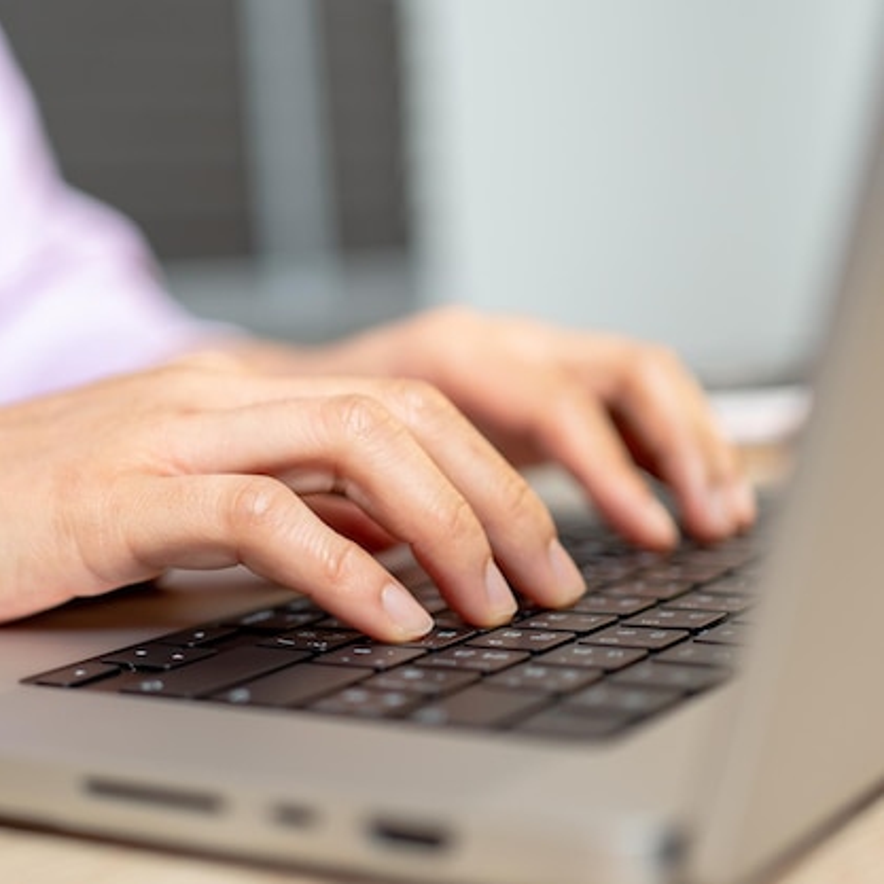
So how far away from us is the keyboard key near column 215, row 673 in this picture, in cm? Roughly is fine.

57 cm

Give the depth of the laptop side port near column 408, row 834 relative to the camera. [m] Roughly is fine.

0.47 m

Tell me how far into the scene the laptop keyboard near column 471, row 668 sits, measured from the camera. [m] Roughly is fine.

0.56 m

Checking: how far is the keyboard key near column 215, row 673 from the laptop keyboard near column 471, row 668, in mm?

56 mm

